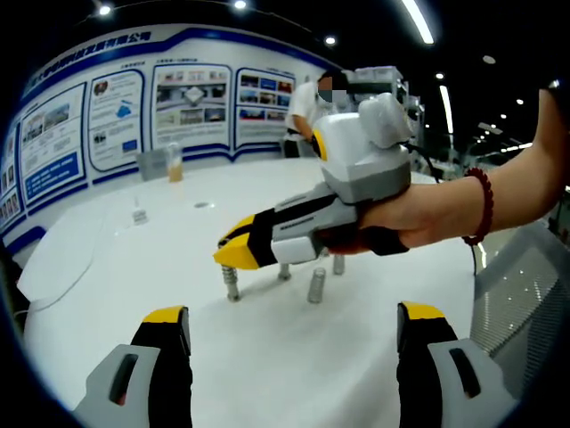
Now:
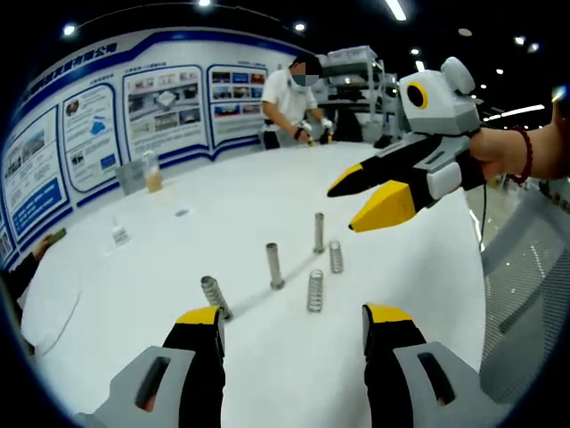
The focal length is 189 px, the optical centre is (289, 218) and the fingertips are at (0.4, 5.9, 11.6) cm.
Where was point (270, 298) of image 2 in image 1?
[276, 286]
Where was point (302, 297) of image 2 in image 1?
[305, 289]
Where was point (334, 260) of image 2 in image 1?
[337, 263]
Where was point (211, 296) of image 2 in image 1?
[227, 275]
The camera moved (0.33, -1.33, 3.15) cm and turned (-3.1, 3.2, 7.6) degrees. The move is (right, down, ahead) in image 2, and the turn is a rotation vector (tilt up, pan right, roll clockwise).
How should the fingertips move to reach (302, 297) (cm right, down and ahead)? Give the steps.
Same point in image 1: (305, 289)
Lens distortion: small
Without the rotation = (305, 289) rotated by (3.1, -3.2, -7.6) degrees = (303, 275)
Disparity in y = 275 - 297 = -22 px
Pixels from centre = 275 - 218 = 57 px
Depth = (focal length * move down - pixels from centre * move ahead) / disparity = (189 * (-1.33) - 57 * 3.15) / (-22) = (-251.37 - 179.55) / (-22) = -430.92 / (-22) = 19.6 cm
Right of the camera ≈ 1.4 cm
Down from the camera ≈ 8.7 cm
Offset = (right, down, depth) - fingertips = (1.4, 8.7, 19.6) - (0.4, 5.9, 11.6) = (1.0, 2.8, 8.0) cm
Between the fingers? no
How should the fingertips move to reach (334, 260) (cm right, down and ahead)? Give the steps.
Same point in image 1: (337, 263)
Lens distortion: small
Without the rotation = (337, 263) rotated by (3.1, -3.2, -7.6) degrees = (330, 246)
Disparity in y = 246 - 260 = -14 px
Pixels from centre = 246 - 218 = 28 px
Depth = (focal length * move down - pixels from centre * move ahead) / disparity = (189 * (-1.33) - 28 * 3.15) / (-14) = (-251.37 - 88.2) / (-14) = -339.57 / (-14) = 24.3 cm
Right of the camera ≈ 6.0 cm
Down from the camera ≈ 5.6 cm
Offset = (right, down, depth) - fingertips = (6.0, 5.6, 24.3) - (0.4, 5.9, 11.6) = (5.6, -0.3, 12.7) cm
Between the fingers? no
